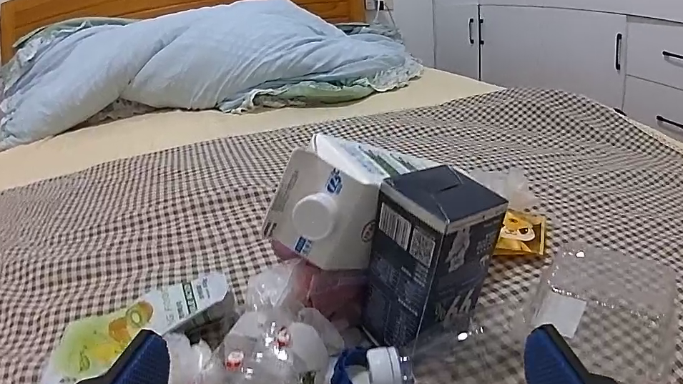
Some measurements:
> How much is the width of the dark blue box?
about 7.9 centimeters
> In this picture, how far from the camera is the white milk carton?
about 27.0 centimeters
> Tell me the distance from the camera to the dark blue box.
about 24.1 centimeters
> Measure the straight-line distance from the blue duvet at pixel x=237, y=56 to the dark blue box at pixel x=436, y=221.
about 107.5 centimeters
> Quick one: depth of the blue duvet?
about 115.9 centimeters
